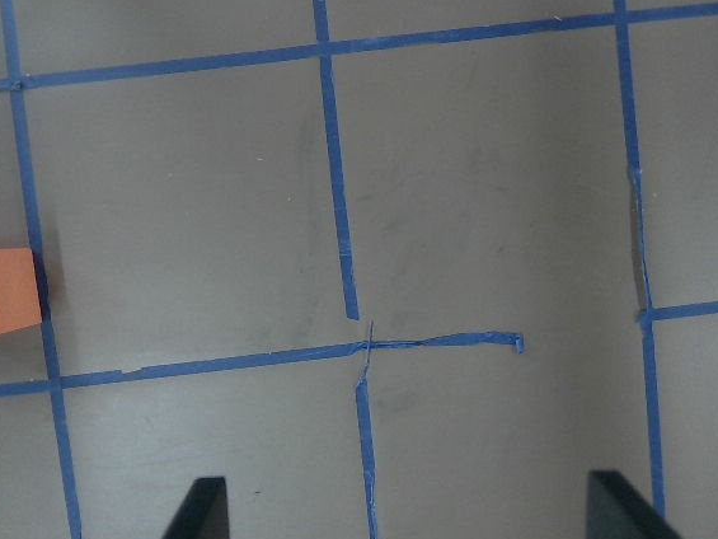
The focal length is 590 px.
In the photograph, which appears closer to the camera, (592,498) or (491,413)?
(592,498)

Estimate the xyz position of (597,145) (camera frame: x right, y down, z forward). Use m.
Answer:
(0.192, -0.100, 0.470)

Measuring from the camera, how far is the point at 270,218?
1.543ft

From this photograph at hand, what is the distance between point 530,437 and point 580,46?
31.9cm

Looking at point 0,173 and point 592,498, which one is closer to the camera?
point 592,498

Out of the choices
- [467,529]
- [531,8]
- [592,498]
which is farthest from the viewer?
[467,529]

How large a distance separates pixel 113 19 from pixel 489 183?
1.054 feet

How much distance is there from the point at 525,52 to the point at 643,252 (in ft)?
0.614

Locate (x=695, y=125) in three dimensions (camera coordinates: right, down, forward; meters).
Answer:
(0.271, -0.116, 0.469)

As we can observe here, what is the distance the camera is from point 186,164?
18.36 inches

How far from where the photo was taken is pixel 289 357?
1.572 feet

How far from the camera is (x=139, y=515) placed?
0.488 m

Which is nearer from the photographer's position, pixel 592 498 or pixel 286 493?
pixel 592 498

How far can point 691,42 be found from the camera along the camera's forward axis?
46.4 centimetres

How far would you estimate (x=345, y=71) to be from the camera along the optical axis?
0.462 meters

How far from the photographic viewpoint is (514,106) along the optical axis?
1.530 ft

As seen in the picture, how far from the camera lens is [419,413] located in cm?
48.4

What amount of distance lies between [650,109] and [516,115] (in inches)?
4.25

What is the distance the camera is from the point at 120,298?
474mm

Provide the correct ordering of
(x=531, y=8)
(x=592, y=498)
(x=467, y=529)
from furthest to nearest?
(x=467, y=529)
(x=531, y=8)
(x=592, y=498)

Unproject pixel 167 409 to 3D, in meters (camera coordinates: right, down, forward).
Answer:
(-0.157, 0.115, 0.481)

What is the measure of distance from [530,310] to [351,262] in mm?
152

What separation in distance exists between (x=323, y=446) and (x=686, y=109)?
0.402m
